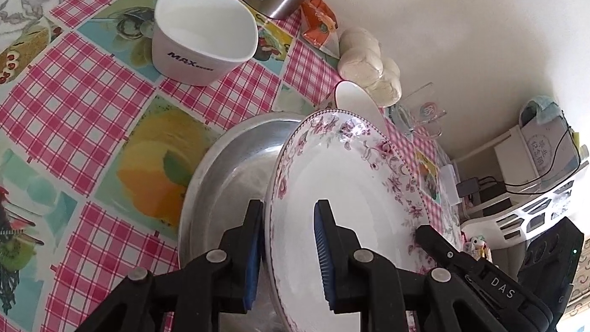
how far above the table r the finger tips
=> 10.4 cm.
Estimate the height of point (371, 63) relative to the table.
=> 6.2 cm.
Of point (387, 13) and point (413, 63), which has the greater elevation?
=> Point (387, 13).
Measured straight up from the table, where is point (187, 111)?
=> 0.0 cm.
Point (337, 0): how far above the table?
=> 5.4 cm.
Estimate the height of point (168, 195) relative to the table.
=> 0.0 cm.
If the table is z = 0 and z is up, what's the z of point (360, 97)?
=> 5.2 cm.
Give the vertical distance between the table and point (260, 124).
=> 6.3 cm.
